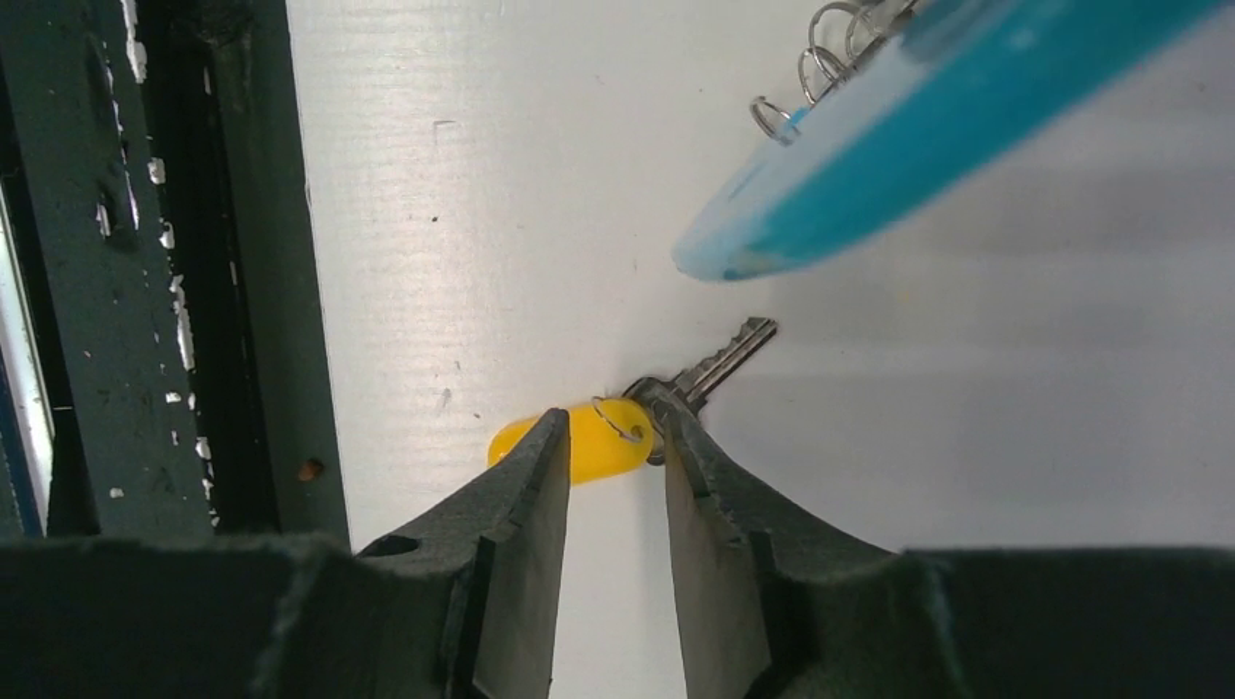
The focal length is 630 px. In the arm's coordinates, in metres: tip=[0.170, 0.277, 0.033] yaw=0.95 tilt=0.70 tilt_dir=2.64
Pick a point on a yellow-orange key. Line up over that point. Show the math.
Yellow-orange key: pixel (610, 425)
Going straight down, the gripper lands at: (623, 399)
Gap right in the image ≈ -0.002 m
Gap up in the image ≈ -0.005 m
Image right, in the arm's axes = (cos(yaw), sin(yaw)) = (cos(0.95), sin(0.95)) = (0.582, 0.813)
Image up, in the arm's axes = (-sin(yaw), cos(yaw)) = (-0.813, 0.582)
Move = gap right * image right + gap up * image up = -0.002 * (0.582, 0.813) + (-0.005) * (-0.813, 0.582) = (0.003, -0.005) m
Target = tip + move = (0.170, 0.277) + (0.003, -0.005) = (0.173, 0.272) m
Distance to move = sqrt(0.003^2 + (-0.005)^2) = 0.006 m
Lined up before moving (within 0.02 m)? 0.006 < 0.02, so yes
